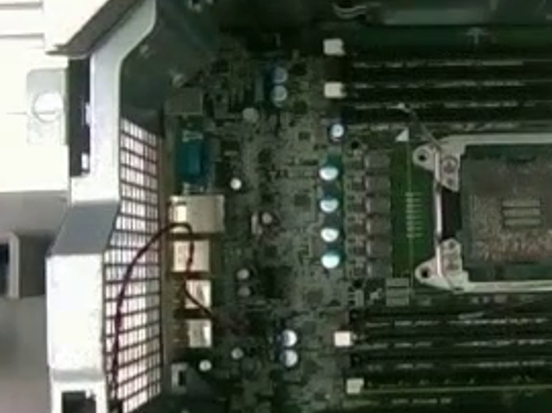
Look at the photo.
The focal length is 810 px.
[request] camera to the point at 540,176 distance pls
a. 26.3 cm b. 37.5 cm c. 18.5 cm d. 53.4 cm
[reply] b
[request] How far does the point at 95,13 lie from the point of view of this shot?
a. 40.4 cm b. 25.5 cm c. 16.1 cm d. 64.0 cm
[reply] b
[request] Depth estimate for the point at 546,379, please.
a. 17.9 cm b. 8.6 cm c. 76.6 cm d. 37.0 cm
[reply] d
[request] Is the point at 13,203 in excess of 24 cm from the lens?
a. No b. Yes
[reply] b
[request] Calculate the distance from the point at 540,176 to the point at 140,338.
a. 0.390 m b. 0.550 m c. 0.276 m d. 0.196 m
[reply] d
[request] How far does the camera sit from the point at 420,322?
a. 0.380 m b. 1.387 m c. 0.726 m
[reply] a
